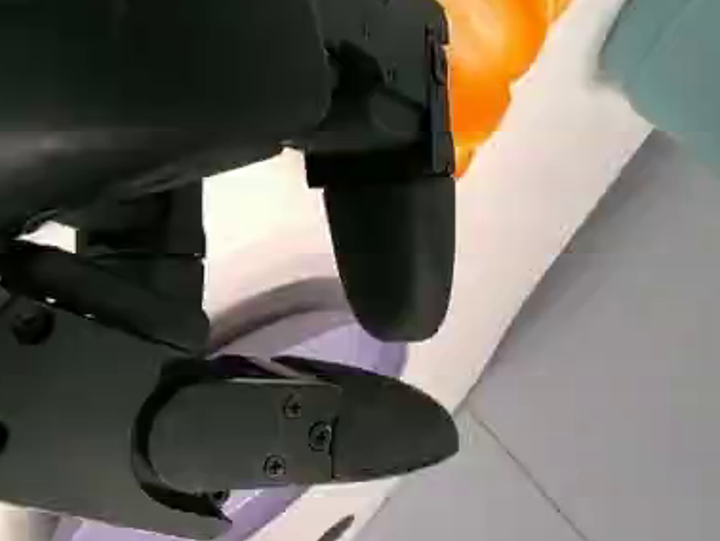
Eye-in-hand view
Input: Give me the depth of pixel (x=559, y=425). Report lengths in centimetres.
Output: ~57.3 centimetres
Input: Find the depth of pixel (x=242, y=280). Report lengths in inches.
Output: ~11.1 inches
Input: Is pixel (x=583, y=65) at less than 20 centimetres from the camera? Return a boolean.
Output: false
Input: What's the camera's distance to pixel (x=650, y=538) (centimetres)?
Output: ~53.7 centimetres
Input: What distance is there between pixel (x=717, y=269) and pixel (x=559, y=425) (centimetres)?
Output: ~16.8 centimetres
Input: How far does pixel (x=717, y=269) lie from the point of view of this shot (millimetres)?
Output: ~484 millimetres
